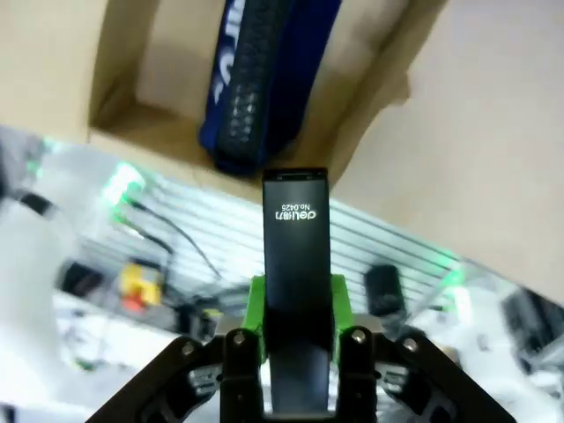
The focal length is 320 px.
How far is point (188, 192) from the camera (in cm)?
51.0
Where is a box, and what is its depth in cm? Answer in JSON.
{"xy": [120, 79], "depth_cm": 21.2}
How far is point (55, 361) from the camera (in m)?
0.24
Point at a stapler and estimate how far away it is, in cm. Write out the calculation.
Location: (298, 263)
Edge pixels: (265, 292), (330, 292)
Size in pixels = 330 - 265 = 65 px
True size ≈ 2.8 cm
Distance from the camera = focal length × true size / size in pixels = 320 × 2.8 / 65 = 13.8 cm
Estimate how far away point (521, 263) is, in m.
0.39
